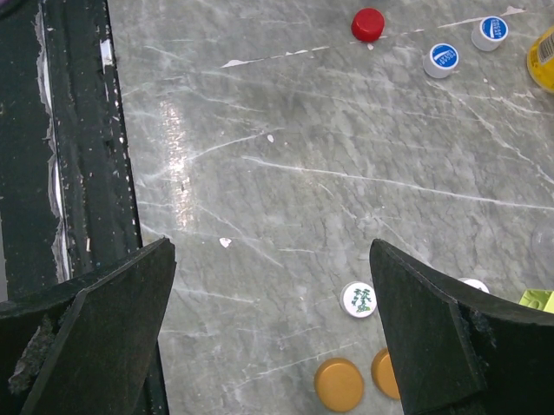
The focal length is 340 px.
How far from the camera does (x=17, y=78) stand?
330 mm

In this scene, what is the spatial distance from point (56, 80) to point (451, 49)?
38.5 centimetres

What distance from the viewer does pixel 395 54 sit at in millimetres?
343

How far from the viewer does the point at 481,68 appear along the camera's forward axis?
0.34m

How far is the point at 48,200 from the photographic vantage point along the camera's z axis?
0.31m

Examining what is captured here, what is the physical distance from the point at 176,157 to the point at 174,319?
0.15 metres

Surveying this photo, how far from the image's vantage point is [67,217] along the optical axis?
0.31 m

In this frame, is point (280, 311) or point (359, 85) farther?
point (359, 85)

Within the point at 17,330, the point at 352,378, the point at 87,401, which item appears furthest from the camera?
the point at 352,378

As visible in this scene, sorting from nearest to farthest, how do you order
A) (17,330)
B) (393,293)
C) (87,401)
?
(17,330)
(87,401)
(393,293)

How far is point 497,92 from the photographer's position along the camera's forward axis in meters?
0.34

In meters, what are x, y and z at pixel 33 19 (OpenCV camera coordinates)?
(-0.243, -0.188, 0.342)

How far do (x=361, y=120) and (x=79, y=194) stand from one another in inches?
10.74

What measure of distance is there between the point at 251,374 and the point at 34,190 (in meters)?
0.25

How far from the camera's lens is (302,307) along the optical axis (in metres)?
0.30

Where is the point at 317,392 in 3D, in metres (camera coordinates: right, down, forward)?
(0.033, 0.151, 0.277)

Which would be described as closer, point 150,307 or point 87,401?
point 87,401

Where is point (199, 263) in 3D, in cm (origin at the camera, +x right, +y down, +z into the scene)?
(-6.9, 5.0, 30.4)

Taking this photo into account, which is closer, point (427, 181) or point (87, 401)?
point (87, 401)

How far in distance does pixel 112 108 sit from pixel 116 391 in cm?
29.5

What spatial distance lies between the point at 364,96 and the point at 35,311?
32.2cm

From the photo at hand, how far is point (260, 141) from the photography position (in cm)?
32.5

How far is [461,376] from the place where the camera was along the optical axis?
0.07 meters
